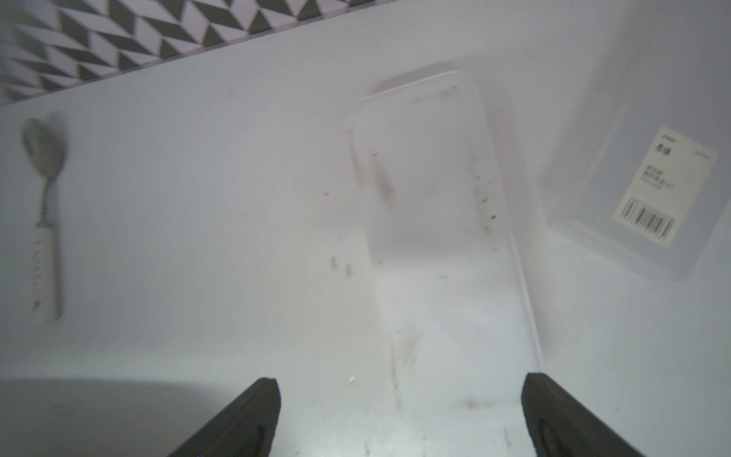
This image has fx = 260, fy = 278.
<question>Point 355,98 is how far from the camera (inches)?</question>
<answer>8.4</answer>
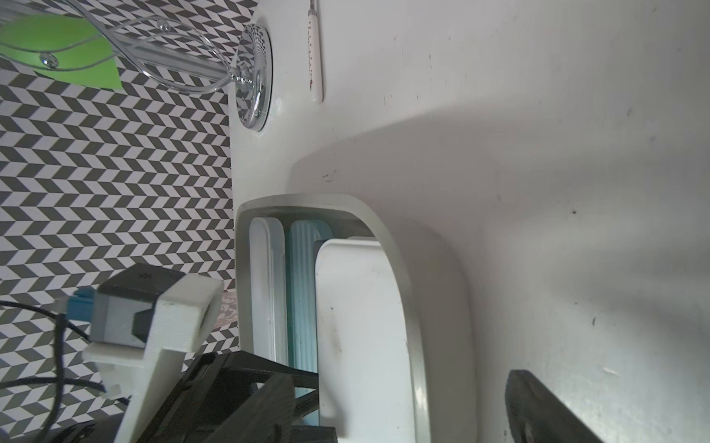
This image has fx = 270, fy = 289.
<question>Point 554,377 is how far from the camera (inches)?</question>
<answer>4.5</answer>
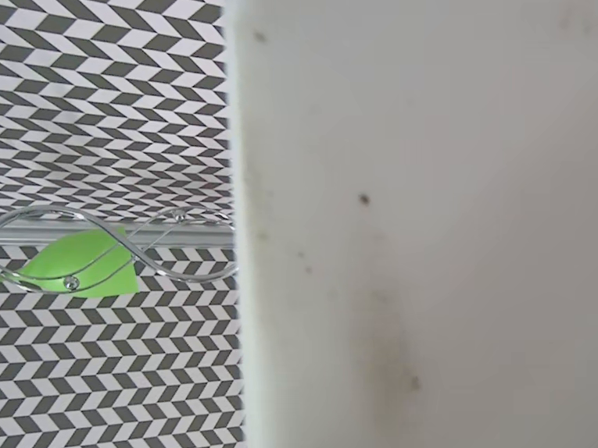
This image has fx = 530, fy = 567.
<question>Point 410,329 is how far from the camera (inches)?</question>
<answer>3.0</answer>
